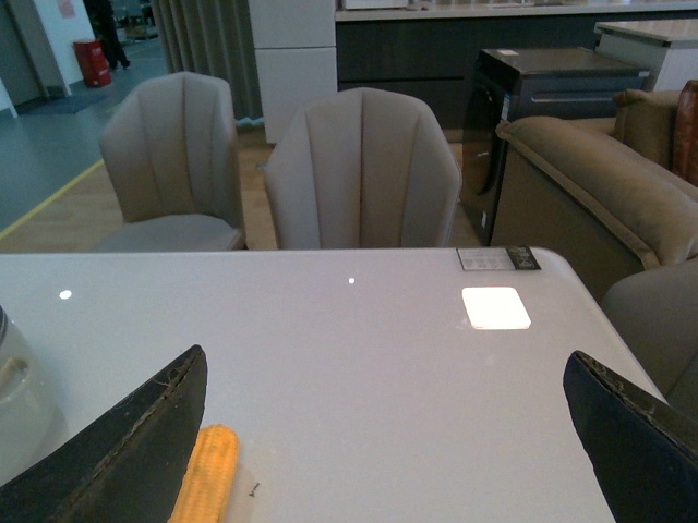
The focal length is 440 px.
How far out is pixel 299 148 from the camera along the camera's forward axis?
100.6 cm

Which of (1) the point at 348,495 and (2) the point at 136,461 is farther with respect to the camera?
(1) the point at 348,495

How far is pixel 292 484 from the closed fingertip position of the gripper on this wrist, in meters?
0.383

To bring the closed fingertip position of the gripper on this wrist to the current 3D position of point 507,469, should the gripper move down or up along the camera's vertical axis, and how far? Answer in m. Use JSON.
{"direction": "down", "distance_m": 0.187}

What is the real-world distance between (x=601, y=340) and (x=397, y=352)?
0.289 metres

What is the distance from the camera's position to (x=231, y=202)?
1399 mm

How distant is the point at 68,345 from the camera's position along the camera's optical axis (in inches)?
24.06

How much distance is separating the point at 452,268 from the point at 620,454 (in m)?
0.693

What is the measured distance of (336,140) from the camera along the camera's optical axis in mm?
1022

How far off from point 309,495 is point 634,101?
1618 mm

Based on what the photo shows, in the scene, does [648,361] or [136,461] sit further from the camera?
[648,361]

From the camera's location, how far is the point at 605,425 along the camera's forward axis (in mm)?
85

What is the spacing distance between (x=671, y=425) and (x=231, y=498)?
16.70 inches

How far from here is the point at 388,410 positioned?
0.510 meters

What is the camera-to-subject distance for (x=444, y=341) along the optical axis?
0.611 metres

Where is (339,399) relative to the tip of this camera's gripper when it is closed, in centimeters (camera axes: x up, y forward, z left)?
(-13.8, 42.3, 1.9)

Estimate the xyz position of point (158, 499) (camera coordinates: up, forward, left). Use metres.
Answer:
(-0.043, 0.080, 0.035)

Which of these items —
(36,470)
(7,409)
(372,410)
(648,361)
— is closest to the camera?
(36,470)

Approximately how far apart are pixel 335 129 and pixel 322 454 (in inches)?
30.14

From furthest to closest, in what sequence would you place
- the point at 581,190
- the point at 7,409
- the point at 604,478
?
the point at 581,190 → the point at 7,409 → the point at 604,478

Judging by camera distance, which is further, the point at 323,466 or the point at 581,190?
the point at 581,190

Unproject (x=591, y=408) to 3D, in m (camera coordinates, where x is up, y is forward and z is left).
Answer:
(-0.029, 0.090, -0.050)

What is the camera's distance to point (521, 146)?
159.7cm

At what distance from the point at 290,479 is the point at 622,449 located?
1.335 feet

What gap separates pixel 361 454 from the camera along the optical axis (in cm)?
45.8

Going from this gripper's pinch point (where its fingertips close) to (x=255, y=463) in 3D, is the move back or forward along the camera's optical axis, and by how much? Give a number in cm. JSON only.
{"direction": "forward", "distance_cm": 34.4}

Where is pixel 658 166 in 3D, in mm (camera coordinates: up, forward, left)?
(279, 1192, -856)
